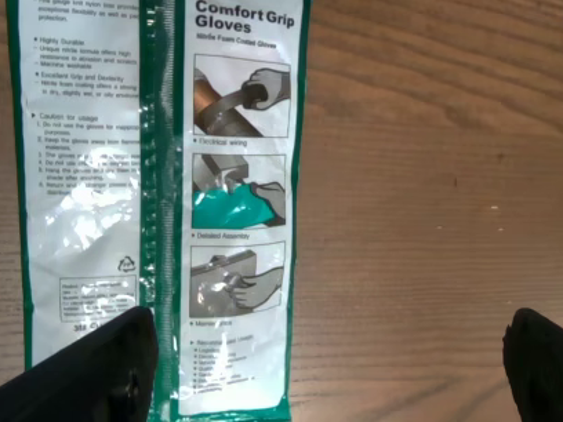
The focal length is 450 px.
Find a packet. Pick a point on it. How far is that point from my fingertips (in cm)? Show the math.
Where the fingertips would meet: at (323, 332), depth ≈ 9.5 cm
Packet: at (160, 10), depth ≈ 20.6 cm
Ahead = object depth - fingertip depth = 20.6 - 9.5 = 11.1 cm
Right of the fingertips ≈ -7.6 cm
Down from the fingertips ≈ -10.9 cm
Straight-line distance = √(ahead² + right² + down²) = √(11.1² + (-7.6)² + (-10.9)²) = 17.3 cm
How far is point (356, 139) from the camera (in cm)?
26.8
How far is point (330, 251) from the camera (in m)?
0.274
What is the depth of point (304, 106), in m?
0.253
